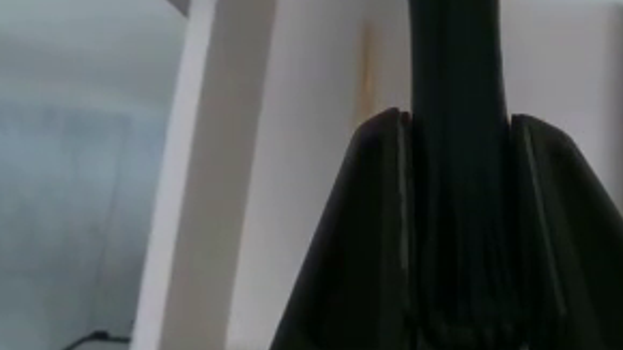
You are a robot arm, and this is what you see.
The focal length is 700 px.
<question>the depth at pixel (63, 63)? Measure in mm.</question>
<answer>roughly 775 mm</answer>
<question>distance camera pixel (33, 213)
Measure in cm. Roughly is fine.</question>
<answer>roughly 113 cm</answer>
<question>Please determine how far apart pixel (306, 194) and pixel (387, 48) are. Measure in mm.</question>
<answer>roughly 153 mm</answer>
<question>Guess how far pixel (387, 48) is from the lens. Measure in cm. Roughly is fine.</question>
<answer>roughly 64 cm</answer>
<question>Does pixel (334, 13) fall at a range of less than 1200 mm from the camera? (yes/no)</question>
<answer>yes</answer>
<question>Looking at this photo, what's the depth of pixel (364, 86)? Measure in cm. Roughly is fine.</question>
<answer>roughly 63 cm</answer>
